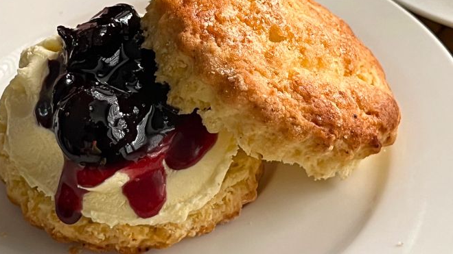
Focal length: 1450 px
1. Estimate depth: the scone bottom half at (112, 144). Use centimeters. Answer in JSON.
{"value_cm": 37.7}
2. What is the direct line distance between the split scone at (184, 108) and the scone bottom half at (112, 144) (centimeters)? Answer in JSON.
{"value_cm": 2.3}
3. How far is the split scone at (184, 108) from me, looking through this camera (centimeters)? Answer in JSON.
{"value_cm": 38.7}
4. At what distance from the camera does the scone top half at (270, 66) appear (centimeters)? Answer in JSON.
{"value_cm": 39.0}
5. What's the depth of the spot at (195, 235) in this frame (centimeters)? Answer in JSON.
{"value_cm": 39.8}
6. What's the depth of the spot at (451, 211) in this frame (centimeters)? Answer in JSON.
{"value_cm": 39.3}
7. Is the camera more than 30 centimetres away from the spot at (451, 146)? Answer in JSON.
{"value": true}
8. How far away from the viewer does the spot at (362, 1) sit (centimeters)? Answer in JSON.
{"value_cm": 45.8}
